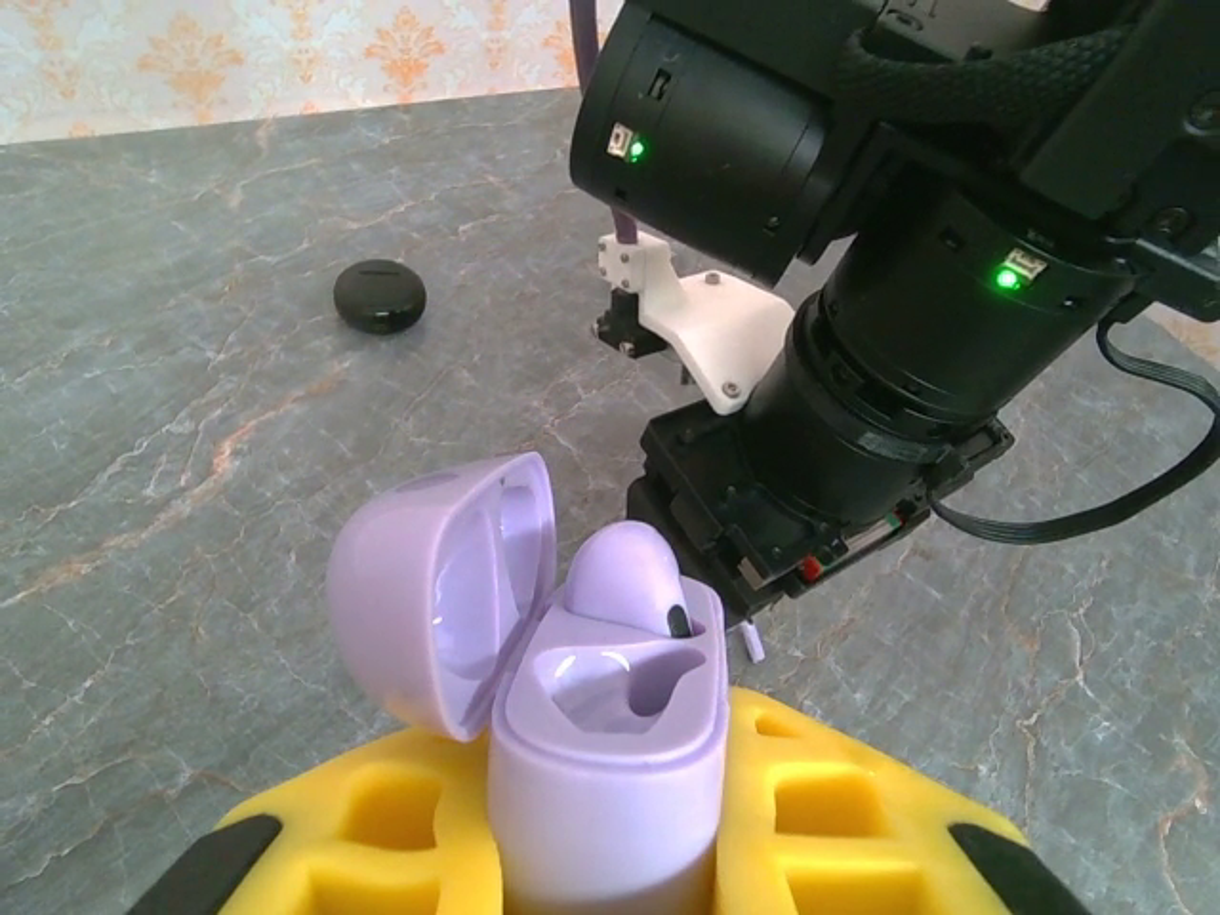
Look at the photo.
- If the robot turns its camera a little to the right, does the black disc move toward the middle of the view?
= no
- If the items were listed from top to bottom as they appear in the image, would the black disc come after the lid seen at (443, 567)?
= no
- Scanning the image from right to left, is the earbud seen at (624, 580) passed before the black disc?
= yes
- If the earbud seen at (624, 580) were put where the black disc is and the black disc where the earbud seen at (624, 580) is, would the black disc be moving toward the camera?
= yes
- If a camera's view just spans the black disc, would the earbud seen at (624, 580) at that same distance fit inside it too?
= yes
